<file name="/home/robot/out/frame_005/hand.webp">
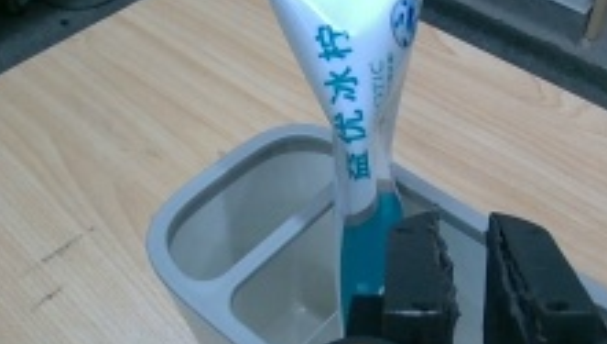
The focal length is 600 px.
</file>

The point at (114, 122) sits 39.0 centimetres from the camera.
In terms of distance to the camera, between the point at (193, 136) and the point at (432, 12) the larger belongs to the point at (432, 12).
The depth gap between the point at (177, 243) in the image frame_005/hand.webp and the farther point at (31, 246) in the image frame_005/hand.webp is 13.9 centimetres.
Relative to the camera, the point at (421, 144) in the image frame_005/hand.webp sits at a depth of 35.8 centimetres.
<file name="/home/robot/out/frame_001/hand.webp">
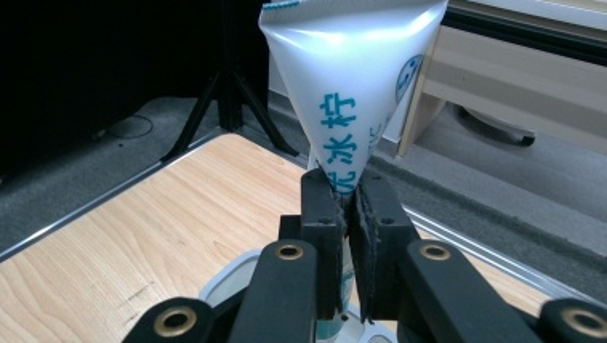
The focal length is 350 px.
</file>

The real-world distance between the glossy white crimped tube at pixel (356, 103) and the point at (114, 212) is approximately 46.1 centimetres.
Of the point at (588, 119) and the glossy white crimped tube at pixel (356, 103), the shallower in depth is the glossy white crimped tube at pixel (356, 103).
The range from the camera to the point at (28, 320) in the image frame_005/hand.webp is 30.1 centimetres.
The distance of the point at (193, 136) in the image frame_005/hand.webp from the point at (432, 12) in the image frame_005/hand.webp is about 126.2 centimetres.
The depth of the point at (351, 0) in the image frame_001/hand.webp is 7.1 centimetres.
